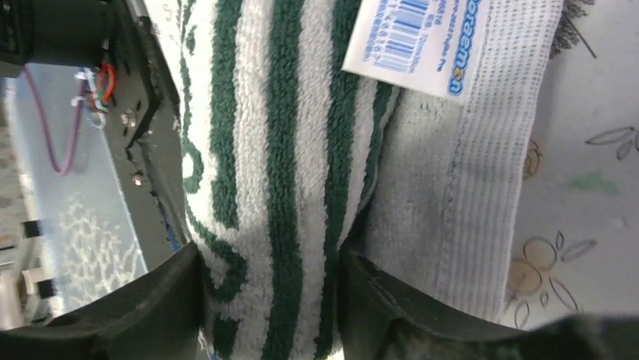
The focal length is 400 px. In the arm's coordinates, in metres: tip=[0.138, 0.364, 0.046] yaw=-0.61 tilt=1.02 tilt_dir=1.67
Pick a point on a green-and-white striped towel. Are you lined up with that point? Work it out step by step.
Green-and-white striped towel: at (286, 117)
Spot straight below the gripper: (341, 225)
Gap right in the picture: about 0.028 m, ignoring height (the point only appears left of the landing spot because of the viewpoint)
Gap up in the picture: about 0.047 m
Picture right, in the arm's axes = (cos(yaw), sin(yaw)) = (cos(-0.61), sin(-0.61)) = (0.820, -0.573)
Picture up, in the arm's axes = (-sin(yaw), cos(yaw)) = (0.573, 0.820)
Move = gap right * picture right + gap up * picture up = 0.028 * (0.820, -0.573) + 0.047 * (0.573, 0.820) = (0.050, 0.022) m
Goal = tip + move = (0.138, 0.364) + (0.050, 0.022) = (0.188, 0.386) m
Length of the move = sqrt(0.050^2 + 0.022^2) = 0.055 m
Lined up (within 0.02 m)? 0.055 >= 0.02, so no
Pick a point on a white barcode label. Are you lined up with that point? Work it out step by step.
White barcode label: at (422, 17)
Spot straight below the gripper: (341, 225)
Gap right in the picture: about 0.052 m
Gap up in the picture: about 0.073 m
Picture right, in the arm's axes = (cos(yaw), sin(yaw)) = (cos(-0.61), sin(-0.61)) = (0.820, -0.573)
Picture up, in the arm's axes = (-sin(yaw), cos(yaw)) = (0.573, 0.820)
Move = gap right * picture right + gap up * picture up = 0.052 * (0.820, -0.573) + 0.073 * (0.573, 0.820) = (0.084, 0.030) m
Goal = tip + move = (0.138, 0.364) + (0.084, 0.030) = (0.222, 0.394) m
Length of the move = sqrt(0.084^2 + 0.030^2) = 0.089 m
Lined up (within 0.02 m)? 0.089 >= 0.02, so no
